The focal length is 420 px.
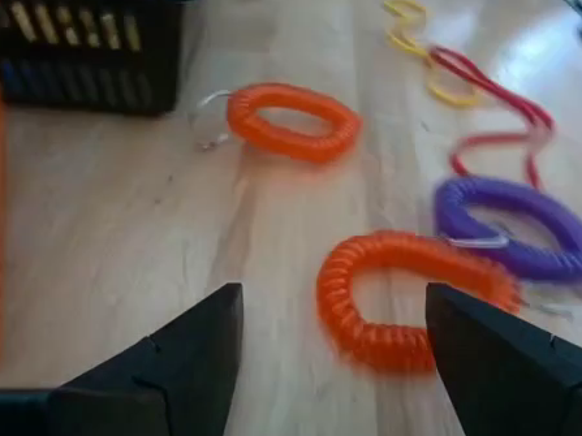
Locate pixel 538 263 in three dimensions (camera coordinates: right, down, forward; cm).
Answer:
(7.6, 1.4, 12.8)

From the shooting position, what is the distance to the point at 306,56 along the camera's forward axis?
8.61 inches

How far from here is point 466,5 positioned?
292 mm

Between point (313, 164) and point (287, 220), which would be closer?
point (287, 220)

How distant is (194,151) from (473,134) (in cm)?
12.0

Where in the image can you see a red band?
(516, 100)

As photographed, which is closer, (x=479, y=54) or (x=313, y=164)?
(x=313, y=164)

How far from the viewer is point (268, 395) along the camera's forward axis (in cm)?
10.0

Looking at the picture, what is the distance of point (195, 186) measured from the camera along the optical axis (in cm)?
14.6

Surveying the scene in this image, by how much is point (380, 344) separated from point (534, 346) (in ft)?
0.140

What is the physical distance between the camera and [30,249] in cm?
12.2

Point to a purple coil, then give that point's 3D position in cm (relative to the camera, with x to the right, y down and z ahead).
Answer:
(520, 227), at (8.1, 0.3, 14.7)

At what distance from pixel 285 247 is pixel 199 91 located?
0.306 feet

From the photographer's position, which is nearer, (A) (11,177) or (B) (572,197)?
(A) (11,177)

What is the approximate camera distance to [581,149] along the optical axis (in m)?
0.185

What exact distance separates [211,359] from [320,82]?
157 millimetres

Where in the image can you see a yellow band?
[414,24]

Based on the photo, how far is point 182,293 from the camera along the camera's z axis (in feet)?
0.384

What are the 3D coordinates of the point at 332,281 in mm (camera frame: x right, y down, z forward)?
(12, 18, 119)

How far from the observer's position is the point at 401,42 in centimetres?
23.8
